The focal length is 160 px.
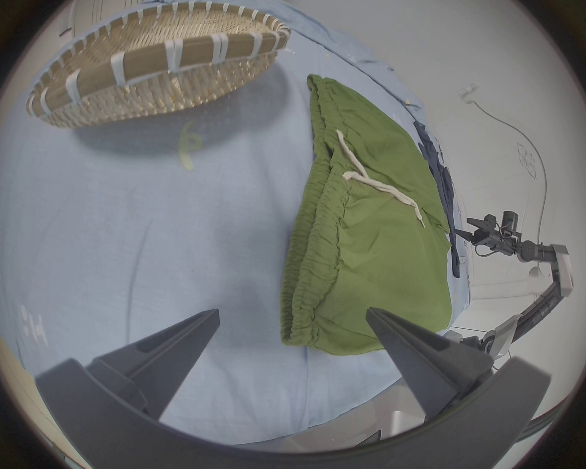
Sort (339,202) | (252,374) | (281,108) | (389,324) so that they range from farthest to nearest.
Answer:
(281,108) → (339,202) → (252,374) → (389,324)

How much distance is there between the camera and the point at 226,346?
0.314 feet

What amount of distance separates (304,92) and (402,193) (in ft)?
0.74

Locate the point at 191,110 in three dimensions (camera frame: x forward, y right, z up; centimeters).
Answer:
(11.4, -9.8, 12.0)

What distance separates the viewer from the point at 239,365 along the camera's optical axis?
0.314 ft

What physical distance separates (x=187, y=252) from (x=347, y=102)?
0.30 m

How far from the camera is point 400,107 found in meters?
0.51

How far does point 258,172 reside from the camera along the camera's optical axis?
136 mm

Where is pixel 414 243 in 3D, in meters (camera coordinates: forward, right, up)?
(0.211, 0.187, -0.014)

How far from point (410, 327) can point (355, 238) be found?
0.323 ft

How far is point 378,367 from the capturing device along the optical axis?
16.2 centimetres

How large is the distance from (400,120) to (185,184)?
0.68m

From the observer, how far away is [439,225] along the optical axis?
0.33 m

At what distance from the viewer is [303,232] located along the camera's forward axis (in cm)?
12.6

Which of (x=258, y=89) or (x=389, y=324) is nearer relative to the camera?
(x=389, y=324)

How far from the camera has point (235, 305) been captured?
0.11m

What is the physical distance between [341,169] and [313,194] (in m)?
0.05

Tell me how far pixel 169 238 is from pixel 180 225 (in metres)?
0.01

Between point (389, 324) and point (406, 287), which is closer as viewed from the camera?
point (389, 324)

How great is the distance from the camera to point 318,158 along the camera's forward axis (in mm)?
148

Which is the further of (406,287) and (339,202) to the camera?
(406,287)

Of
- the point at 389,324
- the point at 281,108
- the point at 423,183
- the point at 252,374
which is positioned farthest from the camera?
the point at 423,183

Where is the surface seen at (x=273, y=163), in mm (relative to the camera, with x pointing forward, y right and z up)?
(145, -18, 68)
